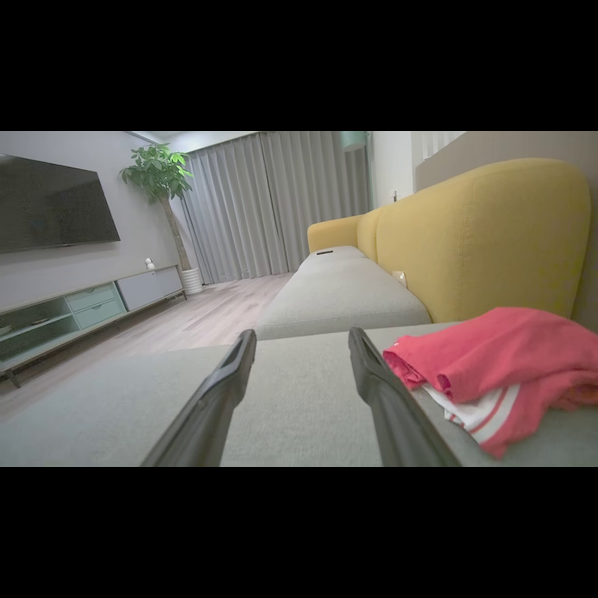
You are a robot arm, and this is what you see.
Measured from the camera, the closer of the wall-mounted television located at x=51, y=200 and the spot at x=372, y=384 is the spot at x=372, y=384.
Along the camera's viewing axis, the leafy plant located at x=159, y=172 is 2.90 metres out.
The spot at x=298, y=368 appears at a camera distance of 0.37 metres.
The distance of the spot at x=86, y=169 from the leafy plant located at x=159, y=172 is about 0.82 metres.
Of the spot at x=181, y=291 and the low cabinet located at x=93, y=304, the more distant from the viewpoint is the spot at x=181, y=291.
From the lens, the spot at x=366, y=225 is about 1.90 metres away.
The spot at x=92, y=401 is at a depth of 0.39 metres.
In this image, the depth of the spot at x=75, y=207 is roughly 2.05 metres.
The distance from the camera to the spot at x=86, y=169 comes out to 2.26 metres.
